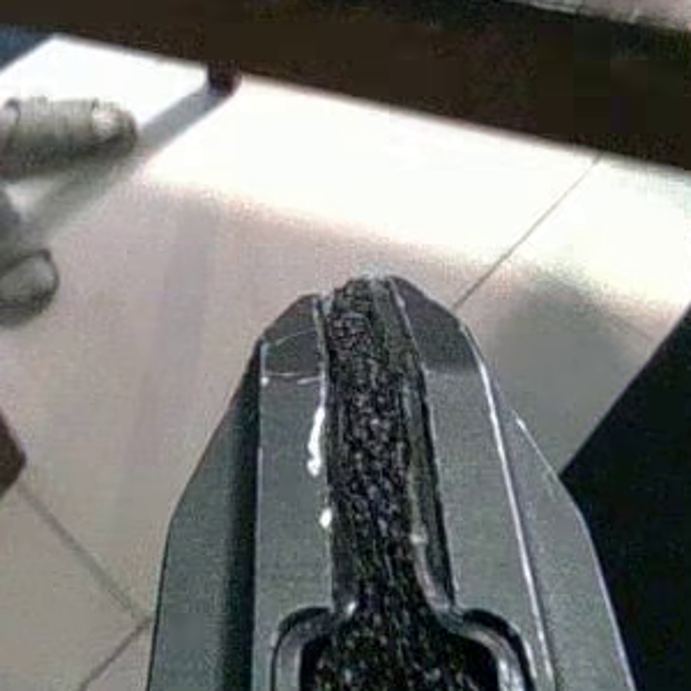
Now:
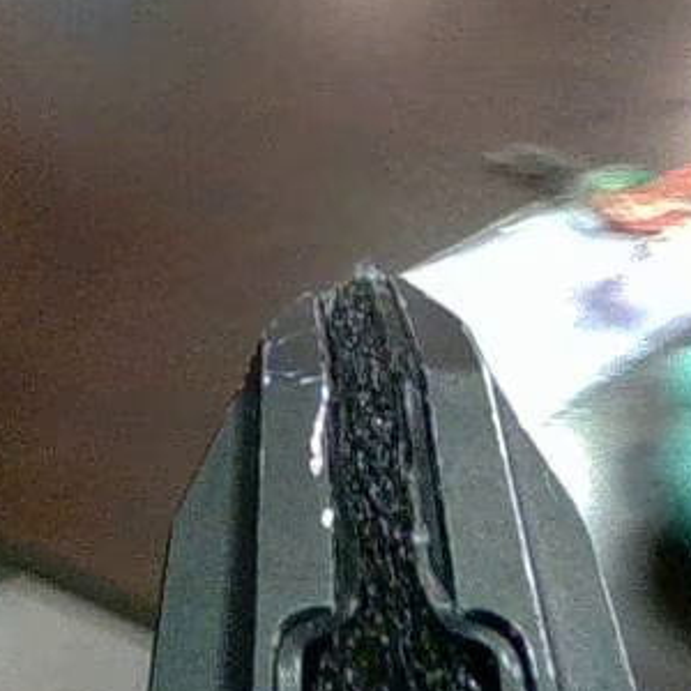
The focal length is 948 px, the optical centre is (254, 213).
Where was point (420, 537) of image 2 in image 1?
on the gripper
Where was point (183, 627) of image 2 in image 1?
on the gripper
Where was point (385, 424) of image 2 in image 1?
on the gripper
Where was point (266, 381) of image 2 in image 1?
on the gripper
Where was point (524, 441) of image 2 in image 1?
on the gripper
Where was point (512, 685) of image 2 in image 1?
on the gripper
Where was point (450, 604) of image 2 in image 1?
on the gripper
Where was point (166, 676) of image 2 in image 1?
on the gripper
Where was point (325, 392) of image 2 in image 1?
on the gripper
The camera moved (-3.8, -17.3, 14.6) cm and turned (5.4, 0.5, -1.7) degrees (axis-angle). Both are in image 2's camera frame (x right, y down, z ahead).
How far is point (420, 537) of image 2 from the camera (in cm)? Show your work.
Same point in image 1: it moves with the camera, so can't triangulate
Depth ≈ 6.9 cm
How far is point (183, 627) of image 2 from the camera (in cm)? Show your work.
Same point in image 1: it moves with the camera, so can't triangulate
Depth ≈ 6.7 cm
